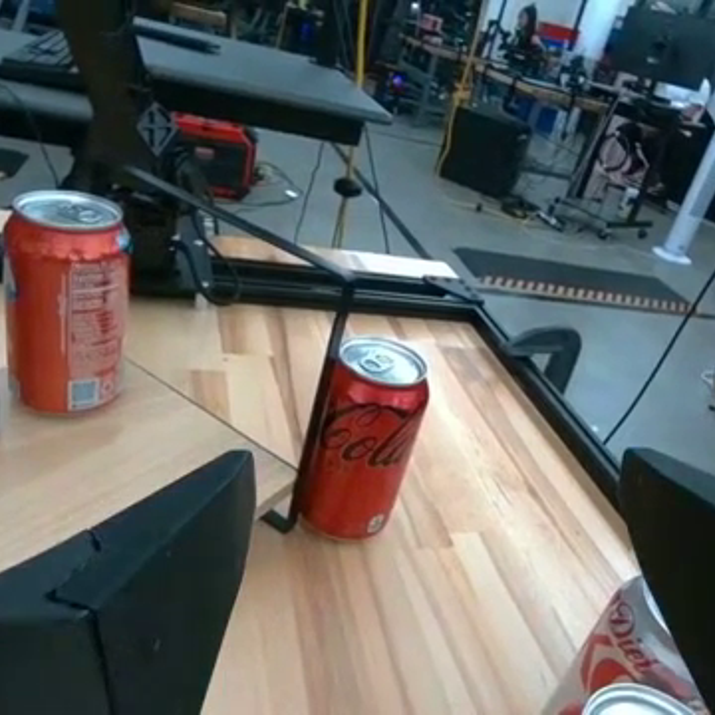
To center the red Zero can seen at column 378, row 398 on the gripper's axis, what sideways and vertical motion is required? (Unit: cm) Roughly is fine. To center the red Zero can seen at column 378, row 398 on the tool axis, the gripper moves 1 cm to the left and 9 cm down.
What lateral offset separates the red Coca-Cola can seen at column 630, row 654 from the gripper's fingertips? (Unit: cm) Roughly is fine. About 9 cm to the right.
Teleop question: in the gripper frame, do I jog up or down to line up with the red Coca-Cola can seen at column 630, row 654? In the gripper's own frame, the vertical direction toward the red Coca-Cola can seen at column 630, row 654 is down.
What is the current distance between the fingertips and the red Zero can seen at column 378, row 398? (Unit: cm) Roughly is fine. About 25 cm from the red Zero can seen at column 378, row 398.
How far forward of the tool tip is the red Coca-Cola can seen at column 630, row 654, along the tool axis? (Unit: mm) Around 106 mm forward.
